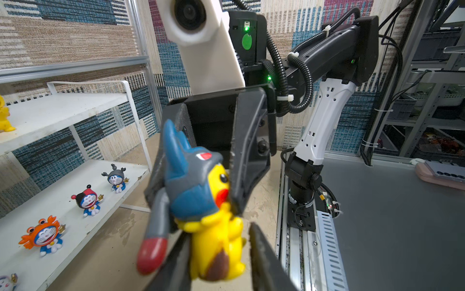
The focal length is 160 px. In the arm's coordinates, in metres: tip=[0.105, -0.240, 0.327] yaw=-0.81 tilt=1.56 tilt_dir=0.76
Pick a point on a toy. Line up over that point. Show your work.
Toy: at (44, 234)
Going straight down, the gripper lands at: (221, 234)
Error right in the image ≈ -0.263 m
Error up in the image ≈ 0.093 m
Image right, in the arm's axes = (cos(yaw), sin(yaw)) = (cos(-0.81), sin(-0.81)) = (0.689, -0.724)
Image up, in the arm's axes = (-sin(yaw), cos(yaw)) = (0.724, 0.689)
Move = error right · image right + error up · image up = -0.263 · (0.689, -0.724) + 0.093 · (0.724, 0.689) = (-0.114, 0.254) m
New position = tip + move = (0.105, -0.240) + (-0.114, 0.254) = (-0.009, 0.014) m
Distance to move = √((-0.114)² + 0.254²) = 0.278 m
Lined up already (within 0.02 m)? 0.278 ≥ 0.02, so no
